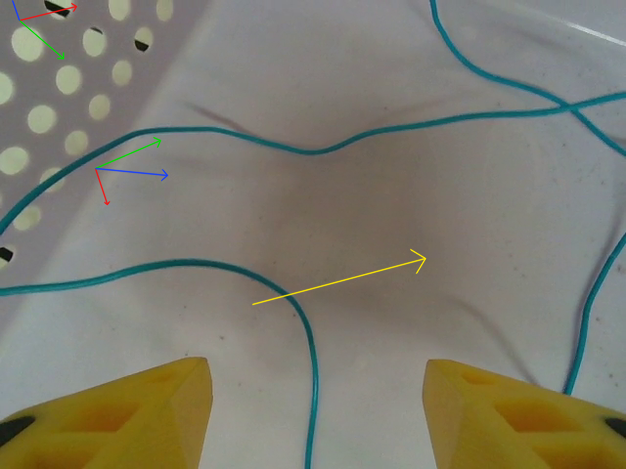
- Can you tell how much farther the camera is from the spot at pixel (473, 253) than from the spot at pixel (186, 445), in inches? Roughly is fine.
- 2 inches
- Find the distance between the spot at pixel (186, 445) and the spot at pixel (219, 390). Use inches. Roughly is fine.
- 2 inches
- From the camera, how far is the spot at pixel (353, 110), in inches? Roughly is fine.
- 6 inches
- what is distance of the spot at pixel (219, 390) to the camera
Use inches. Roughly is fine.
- 5 inches
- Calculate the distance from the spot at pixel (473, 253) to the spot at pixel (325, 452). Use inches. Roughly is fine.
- 3 inches
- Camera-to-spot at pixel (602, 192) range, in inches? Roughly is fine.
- 5 inches
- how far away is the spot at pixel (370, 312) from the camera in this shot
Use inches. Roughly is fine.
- 5 inches
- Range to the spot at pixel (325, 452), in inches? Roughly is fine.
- 5 inches
